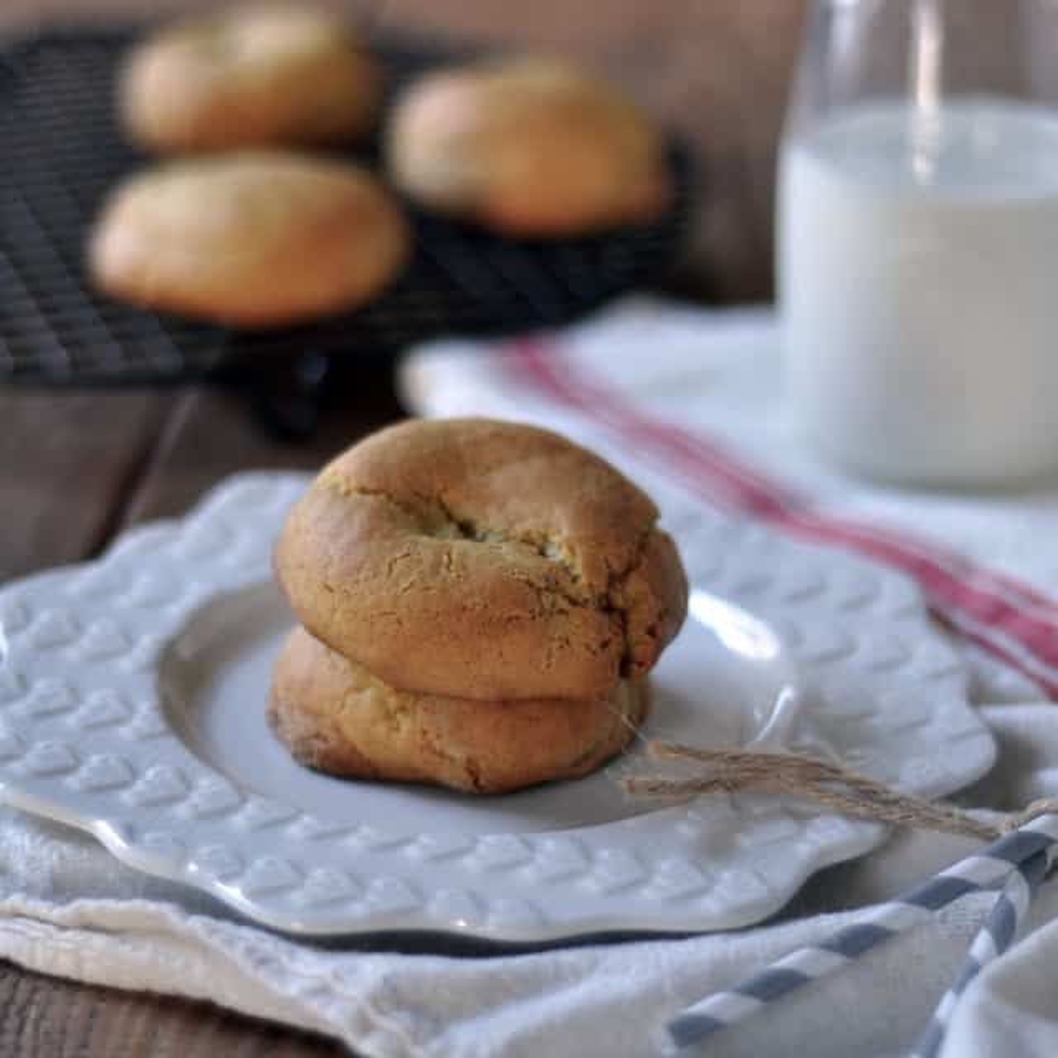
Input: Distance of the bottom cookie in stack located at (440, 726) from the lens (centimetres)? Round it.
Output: 54cm
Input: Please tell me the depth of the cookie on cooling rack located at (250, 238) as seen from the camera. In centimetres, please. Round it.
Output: 78cm
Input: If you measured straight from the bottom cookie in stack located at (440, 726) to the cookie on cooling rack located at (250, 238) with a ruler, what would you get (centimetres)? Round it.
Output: 26cm
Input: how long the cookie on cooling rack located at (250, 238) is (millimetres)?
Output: 79mm
